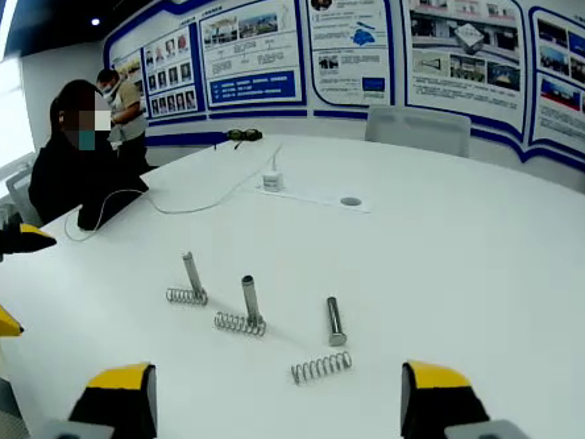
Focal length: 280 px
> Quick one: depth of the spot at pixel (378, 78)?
1.869 m
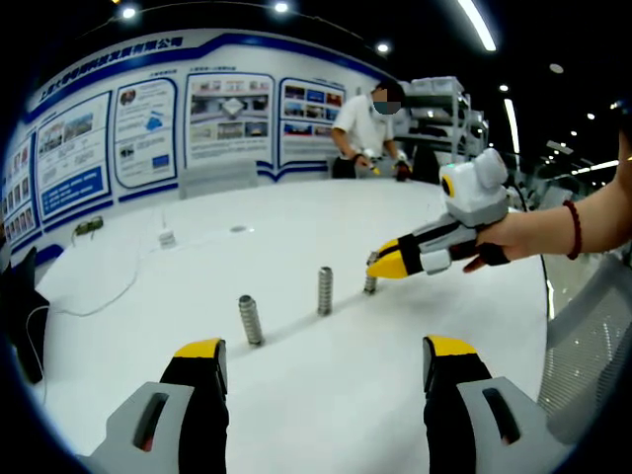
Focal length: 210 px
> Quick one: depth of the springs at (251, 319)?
0.168 m
